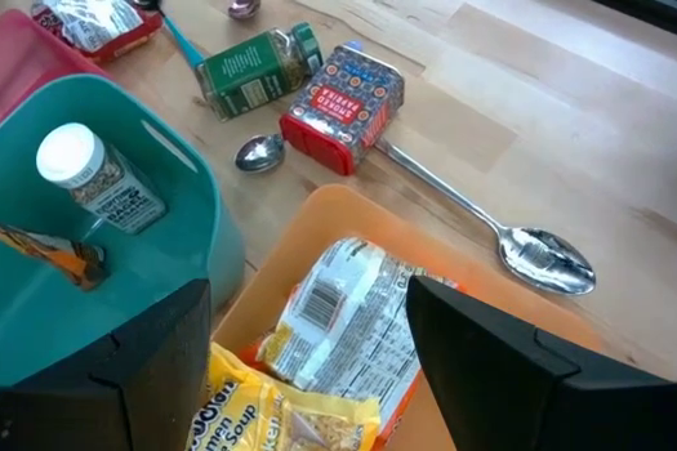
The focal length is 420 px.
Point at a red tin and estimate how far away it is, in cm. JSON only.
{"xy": [343, 105], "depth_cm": 32.4}
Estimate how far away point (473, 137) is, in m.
0.34
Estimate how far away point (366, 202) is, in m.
0.27
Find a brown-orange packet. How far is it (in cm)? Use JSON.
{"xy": [48, 251], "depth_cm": 29.7}
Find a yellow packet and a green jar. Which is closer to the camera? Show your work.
Yellow packet: at (257, 419), depth: about 26.5 cm
Green jar: at (255, 65), depth: about 35.5 cm
Depths: 26.5 < 35.5
Closer to the camera: yellow packet
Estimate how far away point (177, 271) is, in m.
0.35
